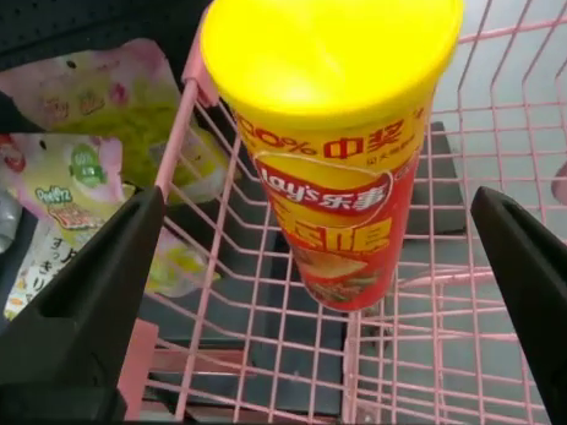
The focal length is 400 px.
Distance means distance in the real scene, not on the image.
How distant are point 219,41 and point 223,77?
1.2 cm

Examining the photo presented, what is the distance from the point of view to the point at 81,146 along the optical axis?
0.293 m

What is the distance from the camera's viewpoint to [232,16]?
0.105m

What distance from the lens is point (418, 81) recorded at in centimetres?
9.1

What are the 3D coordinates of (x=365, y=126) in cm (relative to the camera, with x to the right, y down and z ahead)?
(2.0, -2.1, 9.8)

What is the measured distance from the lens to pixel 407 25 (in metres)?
0.096

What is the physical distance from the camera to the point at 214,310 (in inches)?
16.46

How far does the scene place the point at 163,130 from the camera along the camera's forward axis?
366mm

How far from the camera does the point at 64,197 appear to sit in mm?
327

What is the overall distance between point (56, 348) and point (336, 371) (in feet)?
2.273

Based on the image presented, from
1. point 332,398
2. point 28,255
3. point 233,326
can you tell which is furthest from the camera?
point 332,398

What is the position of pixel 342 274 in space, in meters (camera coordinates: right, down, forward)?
(0.029, 0.031, 0.198)

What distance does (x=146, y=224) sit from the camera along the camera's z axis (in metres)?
0.106

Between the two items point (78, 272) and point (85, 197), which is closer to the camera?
point (78, 272)

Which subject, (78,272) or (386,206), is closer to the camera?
(78,272)

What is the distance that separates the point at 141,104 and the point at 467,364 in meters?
0.719

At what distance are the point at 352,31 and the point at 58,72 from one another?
33.8 centimetres
